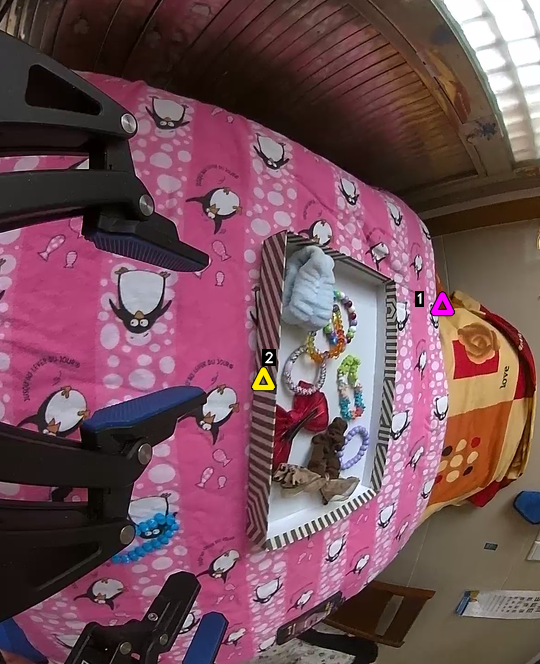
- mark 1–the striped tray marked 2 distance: 58 cm
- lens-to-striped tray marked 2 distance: 26 cm
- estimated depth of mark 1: 62 cm
